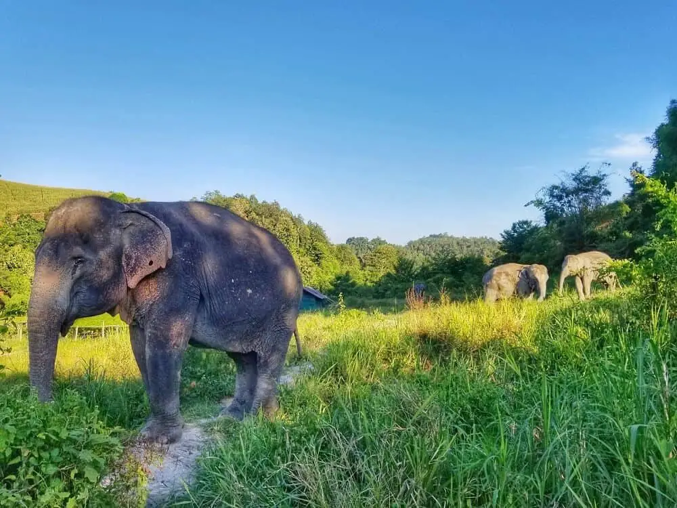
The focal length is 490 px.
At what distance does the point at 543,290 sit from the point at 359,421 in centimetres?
1123

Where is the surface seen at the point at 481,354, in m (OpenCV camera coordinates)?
(1.51, 1.07, 5.24)

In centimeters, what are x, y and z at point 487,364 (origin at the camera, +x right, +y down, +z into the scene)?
(129, 96, 431)

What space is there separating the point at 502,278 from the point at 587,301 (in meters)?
6.88

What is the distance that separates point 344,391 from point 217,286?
4.93 feet

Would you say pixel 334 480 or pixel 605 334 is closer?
pixel 334 480

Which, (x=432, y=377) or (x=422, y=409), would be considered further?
(x=432, y=377)

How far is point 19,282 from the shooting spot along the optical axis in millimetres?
17844

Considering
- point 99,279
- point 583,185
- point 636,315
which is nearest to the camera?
point 99,279

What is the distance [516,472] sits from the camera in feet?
7.82

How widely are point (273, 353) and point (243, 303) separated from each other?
2.02 ft

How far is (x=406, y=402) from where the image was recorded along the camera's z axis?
3.41 m

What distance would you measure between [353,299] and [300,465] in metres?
31.1

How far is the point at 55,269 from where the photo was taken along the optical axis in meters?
3.78

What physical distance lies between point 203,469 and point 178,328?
1313 millimetres

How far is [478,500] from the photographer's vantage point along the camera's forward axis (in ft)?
7.93

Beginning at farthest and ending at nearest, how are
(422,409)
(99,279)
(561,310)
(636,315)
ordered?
(561,310)
(636,315)
(99,279)
(422,409)

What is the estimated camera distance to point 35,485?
277 cm

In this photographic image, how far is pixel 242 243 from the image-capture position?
4848mm

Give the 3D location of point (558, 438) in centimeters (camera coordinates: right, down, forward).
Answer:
(108, 91, 243)

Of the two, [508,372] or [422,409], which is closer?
[422,409]

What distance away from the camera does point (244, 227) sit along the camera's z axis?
5.04 meters

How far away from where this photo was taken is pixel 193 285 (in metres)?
4.37
